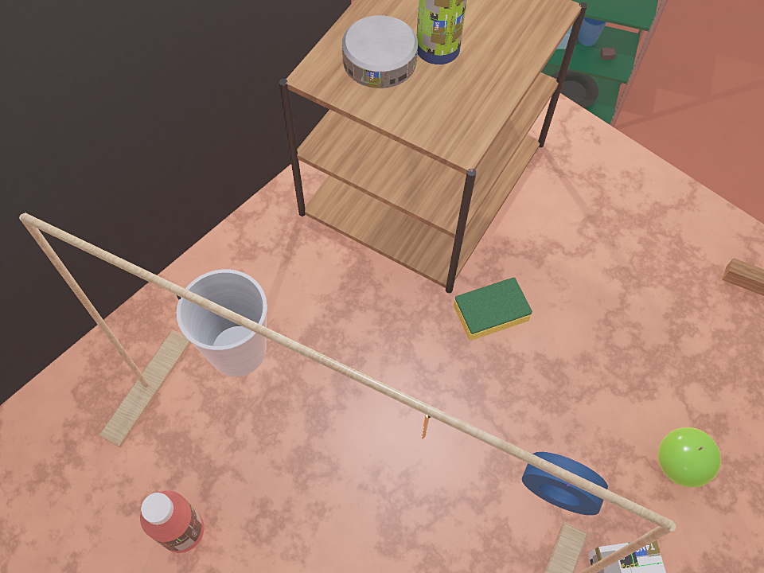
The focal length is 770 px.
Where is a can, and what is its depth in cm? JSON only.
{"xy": [380, 52], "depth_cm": 85.1}
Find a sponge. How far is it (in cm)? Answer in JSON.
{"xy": [492, 308], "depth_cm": 101.5}
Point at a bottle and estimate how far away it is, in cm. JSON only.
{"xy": [171, 521], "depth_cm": 80.9}
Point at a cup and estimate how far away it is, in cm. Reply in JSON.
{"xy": [222, 330], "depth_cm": 69.1}
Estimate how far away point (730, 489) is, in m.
0.935
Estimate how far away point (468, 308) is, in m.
1.015
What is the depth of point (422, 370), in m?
1.003
